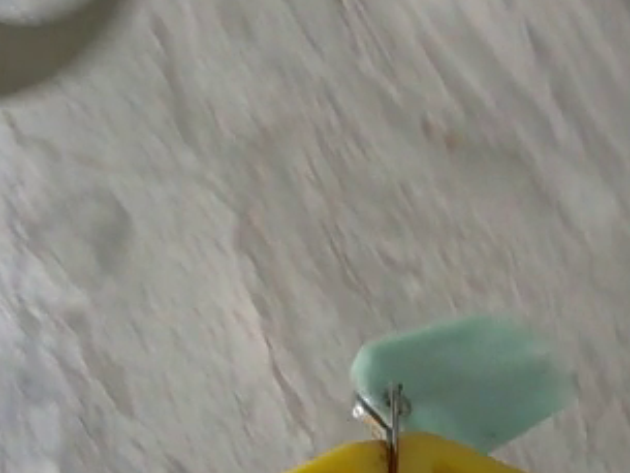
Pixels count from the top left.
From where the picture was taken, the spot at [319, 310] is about 21.6 cm away.
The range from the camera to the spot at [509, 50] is 20.1 cm.
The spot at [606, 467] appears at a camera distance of 18.3 cm.
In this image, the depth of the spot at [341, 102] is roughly 21.9 cm.
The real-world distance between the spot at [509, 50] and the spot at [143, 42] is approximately 11.3 cm.
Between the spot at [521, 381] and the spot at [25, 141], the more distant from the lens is the spot at [25, 141].
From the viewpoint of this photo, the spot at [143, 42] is 24.8 cm away.
